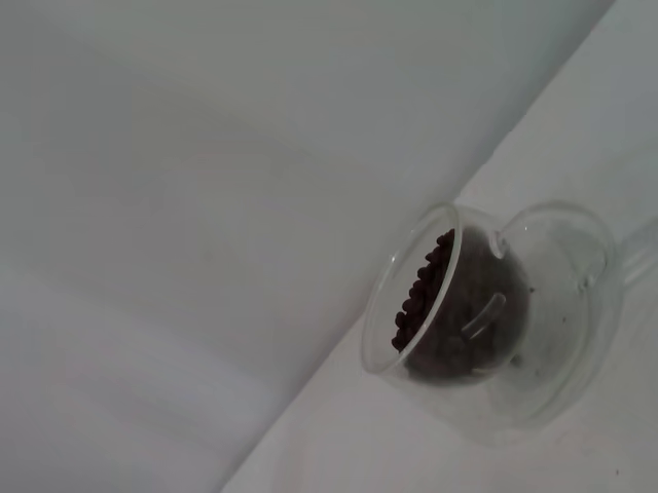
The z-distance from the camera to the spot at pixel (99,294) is 59.9 cm.
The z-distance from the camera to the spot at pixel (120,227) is 55.2 cm.
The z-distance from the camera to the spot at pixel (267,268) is 56.7 cm.
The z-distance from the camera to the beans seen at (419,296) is 28.3 cm.
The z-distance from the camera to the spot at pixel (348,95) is 46.4 cm.
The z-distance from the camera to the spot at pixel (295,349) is 62.5 cm.
